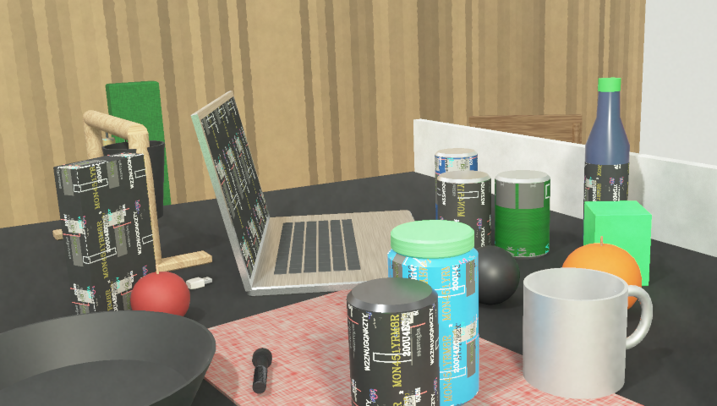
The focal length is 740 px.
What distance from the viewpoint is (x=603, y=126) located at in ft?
3.340

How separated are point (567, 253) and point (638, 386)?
39.0cm

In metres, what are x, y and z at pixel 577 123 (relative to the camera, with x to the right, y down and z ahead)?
(0.818, -0.298, 2.752)

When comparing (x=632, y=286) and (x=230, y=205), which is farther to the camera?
(x=230, y=205)

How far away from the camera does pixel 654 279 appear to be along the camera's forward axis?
89.6 centimetres

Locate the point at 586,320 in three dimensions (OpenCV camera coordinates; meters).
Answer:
(0.184, 0.095, 0.597)

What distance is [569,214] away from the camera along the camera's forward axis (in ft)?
4.033

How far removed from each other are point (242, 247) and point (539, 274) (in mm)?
384

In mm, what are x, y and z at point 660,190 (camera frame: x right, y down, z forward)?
(431, -17, 1051)

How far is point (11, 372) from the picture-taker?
687mm

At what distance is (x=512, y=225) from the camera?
987 millimetres

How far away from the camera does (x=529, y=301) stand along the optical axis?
2.054ft

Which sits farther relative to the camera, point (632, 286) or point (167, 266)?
point (167, 266)

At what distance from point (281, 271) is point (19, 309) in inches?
12.51

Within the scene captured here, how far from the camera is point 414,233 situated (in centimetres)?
59.2

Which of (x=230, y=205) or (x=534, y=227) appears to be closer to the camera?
(x=230, y=205)

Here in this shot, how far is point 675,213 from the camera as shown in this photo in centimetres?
103.3

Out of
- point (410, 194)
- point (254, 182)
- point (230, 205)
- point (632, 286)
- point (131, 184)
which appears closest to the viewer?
point (632, 286)

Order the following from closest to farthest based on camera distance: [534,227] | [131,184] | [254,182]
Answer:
[131,184]
[534,227]
[254,182]

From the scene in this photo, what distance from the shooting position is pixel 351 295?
527 millimetres

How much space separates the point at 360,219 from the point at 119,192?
1.558 feet

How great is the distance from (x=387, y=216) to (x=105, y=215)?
1.737 feet

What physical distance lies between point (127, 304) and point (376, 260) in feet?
1.059
